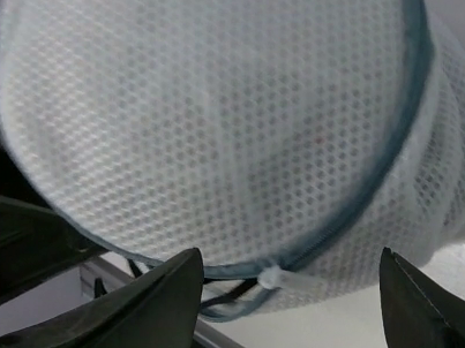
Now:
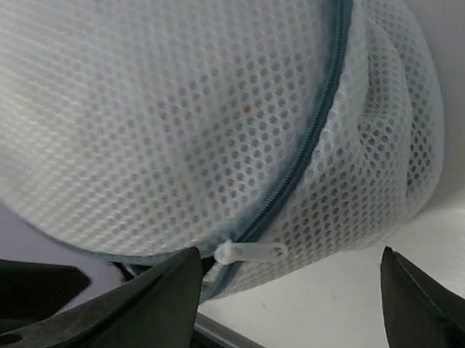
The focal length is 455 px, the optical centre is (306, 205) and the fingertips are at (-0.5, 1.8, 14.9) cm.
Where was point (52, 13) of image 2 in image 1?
[132, 3]
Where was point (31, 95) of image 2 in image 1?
[95, 83]
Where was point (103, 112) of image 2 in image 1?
[173, 117]
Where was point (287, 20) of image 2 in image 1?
[374, 61]
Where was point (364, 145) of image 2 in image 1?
[417, 190]
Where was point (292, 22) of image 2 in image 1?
[378, 64]
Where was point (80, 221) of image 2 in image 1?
[122, 221]
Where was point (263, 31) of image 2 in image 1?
[349, 68]
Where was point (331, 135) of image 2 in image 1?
[397, 180]
